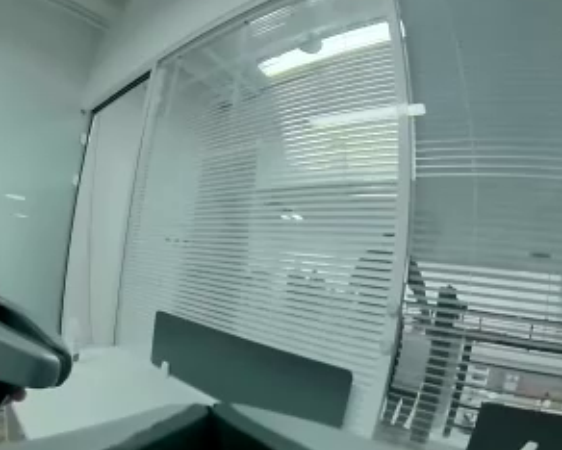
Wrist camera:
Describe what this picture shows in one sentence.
A tilted view of an office-like room shows a white desk with a dark panel in front of large glass panes covered by horizontal blinds, with part of a dark grey object at the left edge.
Estimate the distance between the camera and the surface at column 187, row 41.
approx. 4.4 ft
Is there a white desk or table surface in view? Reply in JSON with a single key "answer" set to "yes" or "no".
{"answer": "yes"}
Tell me how far into the scene the blinds near column 462, row 216 sits, measured from the camera.
approx. 2.3 ft
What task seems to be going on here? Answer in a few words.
Unclear; no obvious task visible
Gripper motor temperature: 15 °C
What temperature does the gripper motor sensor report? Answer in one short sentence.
The gripper motor temperature is 15 °C.
